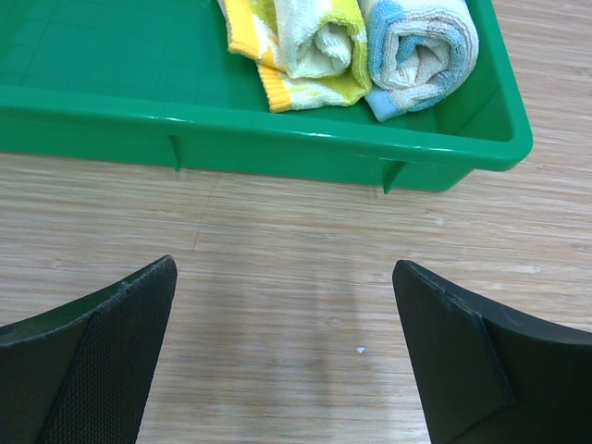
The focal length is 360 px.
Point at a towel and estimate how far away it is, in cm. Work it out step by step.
Location: (422, 41)
Edges: (368, 60), (478, 54)
Span in the image = √((478 − 368)² + (60 − 54)²) = 110 px
True span ≈ 6.4 cm
Distance = focal length × true span ÷ span in the image = 360 × 6.4 ÷ 110 = 20.9 cm
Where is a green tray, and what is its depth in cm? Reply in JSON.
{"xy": [122, 80], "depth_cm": 23.8}
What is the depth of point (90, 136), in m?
0.183
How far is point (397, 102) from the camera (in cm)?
23.5
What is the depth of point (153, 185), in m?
0.214
